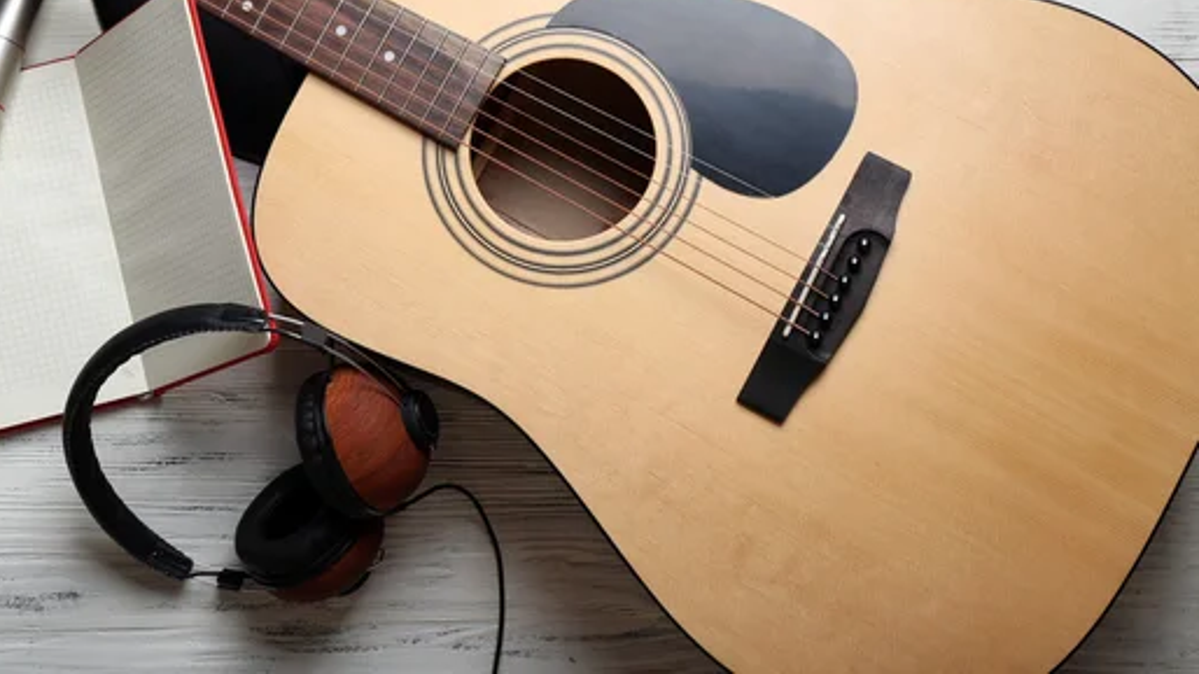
Q1. I'd like the distance from the camera to the spot at pixel (693,213).
A1. 97.8 cm.

Q2. the headphones further than 50 cm from cam
Answer yes or no.
A2. Yes.

Q3. How far from the camera would you say the microphone located at (1,40) is?
A3. 112.5 cm.

Q4. What is the distance between the camera and the spot at pixel (267,87)?
A4. 111.6 cm.

Q5. Along the viewing direction, how far away is the open notebook?
A5. 113.0 cm.

Q6. Estimate how far from the lens the spot at pixel (1123,497) is.
A6. 93.5 cm.

